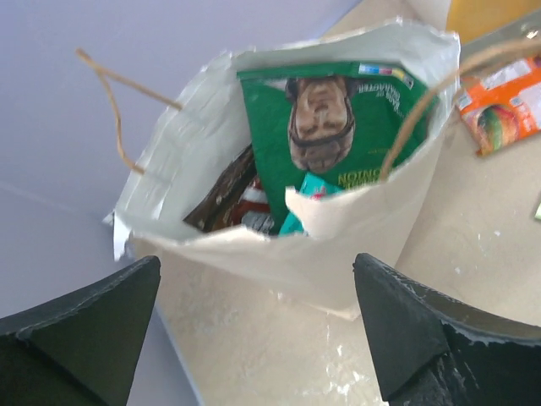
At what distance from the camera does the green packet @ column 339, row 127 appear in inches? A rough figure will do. 14 in
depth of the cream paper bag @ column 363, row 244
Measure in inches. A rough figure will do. 11 in
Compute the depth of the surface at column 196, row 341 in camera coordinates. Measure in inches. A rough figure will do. 21 in
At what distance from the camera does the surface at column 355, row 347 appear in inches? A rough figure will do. 18 in
